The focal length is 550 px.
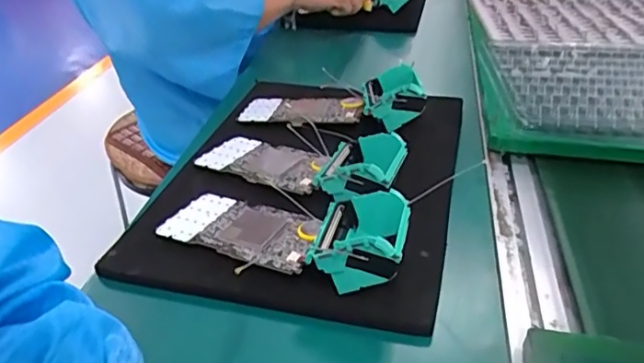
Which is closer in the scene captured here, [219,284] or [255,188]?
[219,284]

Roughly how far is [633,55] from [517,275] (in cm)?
50.2

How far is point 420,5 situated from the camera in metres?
1.07

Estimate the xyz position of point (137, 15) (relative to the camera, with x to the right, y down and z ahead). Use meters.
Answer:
(-0.239, -0.215, 0.707)

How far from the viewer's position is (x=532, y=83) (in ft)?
2.20

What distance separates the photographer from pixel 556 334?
33.4 cm

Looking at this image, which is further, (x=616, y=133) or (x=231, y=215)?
(x=616, y=133)

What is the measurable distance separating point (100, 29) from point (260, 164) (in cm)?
42.9

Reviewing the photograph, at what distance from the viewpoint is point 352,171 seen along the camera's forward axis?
430 millimetres

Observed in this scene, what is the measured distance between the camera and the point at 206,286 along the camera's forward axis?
39.3 cm

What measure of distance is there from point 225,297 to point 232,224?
6.7 cm

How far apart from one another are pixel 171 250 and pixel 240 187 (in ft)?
0.31

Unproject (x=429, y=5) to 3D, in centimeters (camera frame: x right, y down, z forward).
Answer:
(24.7, -40.5, 125.5)

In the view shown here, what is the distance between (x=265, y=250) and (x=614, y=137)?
377 mm

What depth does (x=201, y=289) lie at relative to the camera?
392 mm

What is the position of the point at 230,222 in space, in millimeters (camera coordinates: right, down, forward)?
(-73, 33, 437)

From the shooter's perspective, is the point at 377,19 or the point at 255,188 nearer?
the point at 255,188

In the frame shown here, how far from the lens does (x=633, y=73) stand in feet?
2.23

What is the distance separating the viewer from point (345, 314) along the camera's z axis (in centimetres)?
37.0

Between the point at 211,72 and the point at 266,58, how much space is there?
6.76 inches

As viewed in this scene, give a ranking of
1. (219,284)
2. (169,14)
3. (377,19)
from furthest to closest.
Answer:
1. (377,19)
2. (169,14)
3. (219,284)

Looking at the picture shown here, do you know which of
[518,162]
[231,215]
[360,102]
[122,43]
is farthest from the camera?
[122,43]

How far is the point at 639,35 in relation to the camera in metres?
0.84
